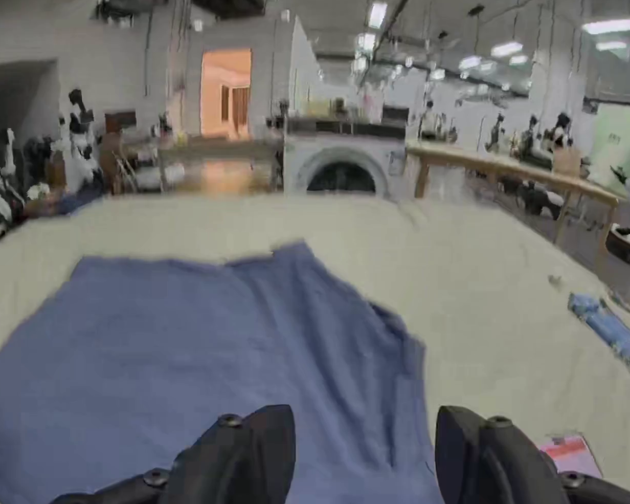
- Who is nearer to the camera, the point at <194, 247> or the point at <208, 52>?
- the point at <194, 247>
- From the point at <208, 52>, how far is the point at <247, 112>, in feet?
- 6 feet
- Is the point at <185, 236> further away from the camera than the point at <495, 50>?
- no
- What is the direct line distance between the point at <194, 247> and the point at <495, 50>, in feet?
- 27 feet
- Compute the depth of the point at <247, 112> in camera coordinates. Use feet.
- 19 feet
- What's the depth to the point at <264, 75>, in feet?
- 18 feet
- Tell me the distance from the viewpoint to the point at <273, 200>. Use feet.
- 3 feet
